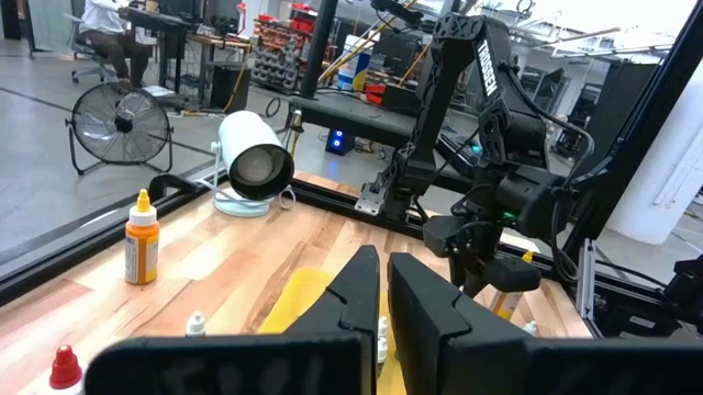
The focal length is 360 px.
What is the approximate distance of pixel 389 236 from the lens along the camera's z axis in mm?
739

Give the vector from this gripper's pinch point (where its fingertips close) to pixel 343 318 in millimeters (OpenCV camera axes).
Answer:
(-12, 1, -48)

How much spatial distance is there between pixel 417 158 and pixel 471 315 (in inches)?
23.14

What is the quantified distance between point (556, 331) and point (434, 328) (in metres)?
0.620

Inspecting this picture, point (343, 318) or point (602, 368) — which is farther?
point (343, 318)

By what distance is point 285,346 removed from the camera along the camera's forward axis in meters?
0.034

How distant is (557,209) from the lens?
387 mm

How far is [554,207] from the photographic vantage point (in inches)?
15.24

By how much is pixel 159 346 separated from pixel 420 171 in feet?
2.066

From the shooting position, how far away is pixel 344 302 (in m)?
0.068

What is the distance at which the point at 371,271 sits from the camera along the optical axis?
0.084 m

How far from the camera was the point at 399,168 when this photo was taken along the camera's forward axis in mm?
663

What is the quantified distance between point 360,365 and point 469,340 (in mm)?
27

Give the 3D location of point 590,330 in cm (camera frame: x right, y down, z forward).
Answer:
(39.9, 22.0, 59.5)

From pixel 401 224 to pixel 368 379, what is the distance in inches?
28.09

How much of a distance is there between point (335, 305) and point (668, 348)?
1.87 inches

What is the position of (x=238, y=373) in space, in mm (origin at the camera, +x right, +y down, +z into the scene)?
(-11, 17, 35)

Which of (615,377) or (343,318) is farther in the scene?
(343,318)

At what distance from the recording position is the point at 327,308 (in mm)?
66

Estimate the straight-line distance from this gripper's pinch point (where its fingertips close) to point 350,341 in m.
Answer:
0.076

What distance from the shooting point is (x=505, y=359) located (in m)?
0.042

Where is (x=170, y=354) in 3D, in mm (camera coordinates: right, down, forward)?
(-18, 15, 34)

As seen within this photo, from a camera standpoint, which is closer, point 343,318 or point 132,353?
point 132,353
